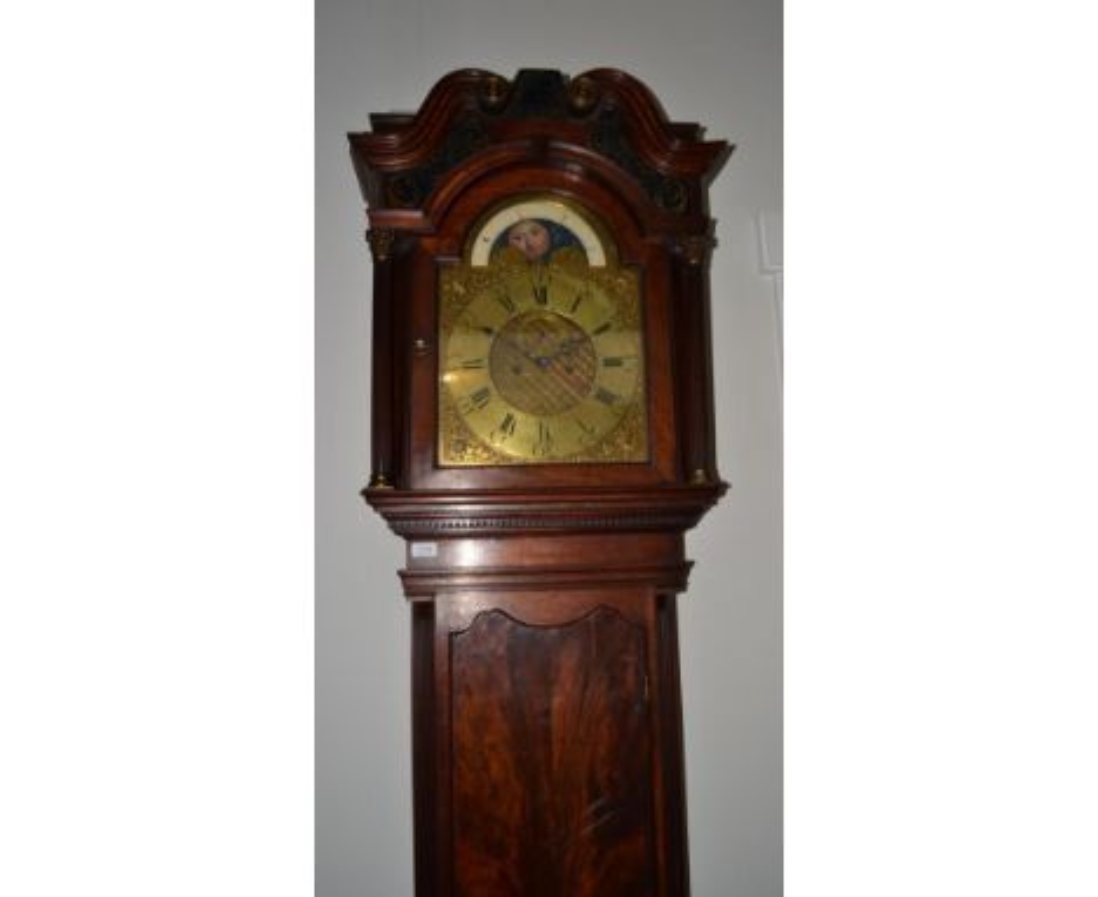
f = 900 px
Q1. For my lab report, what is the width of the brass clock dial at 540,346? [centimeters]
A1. approx. 32.9 cm

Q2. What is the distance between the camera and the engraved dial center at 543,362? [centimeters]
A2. approx. 149.0 cm

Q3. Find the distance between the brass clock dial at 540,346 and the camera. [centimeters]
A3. approx. 149.3 cm

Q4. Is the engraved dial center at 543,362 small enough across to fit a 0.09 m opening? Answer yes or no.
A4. no

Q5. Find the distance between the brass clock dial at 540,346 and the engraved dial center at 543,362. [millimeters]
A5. approx. 28 mm

